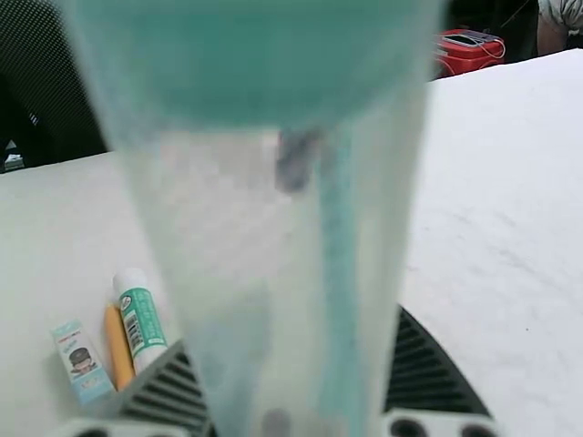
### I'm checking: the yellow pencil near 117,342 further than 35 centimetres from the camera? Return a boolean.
False

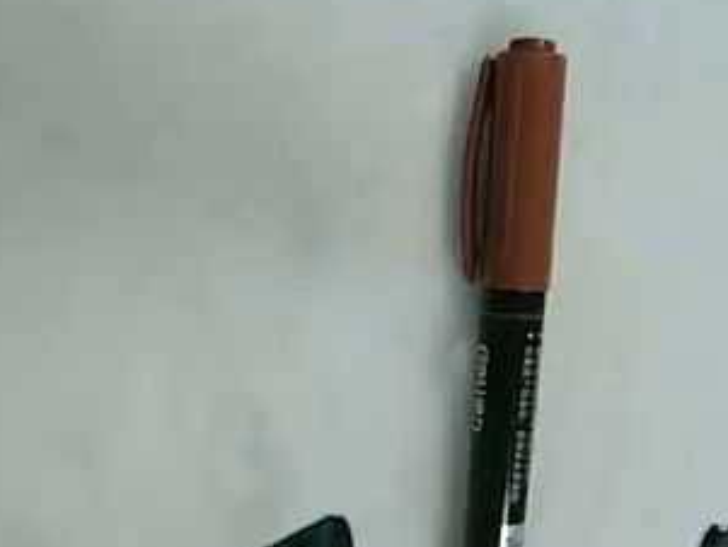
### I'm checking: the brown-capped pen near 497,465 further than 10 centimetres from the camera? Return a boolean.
True

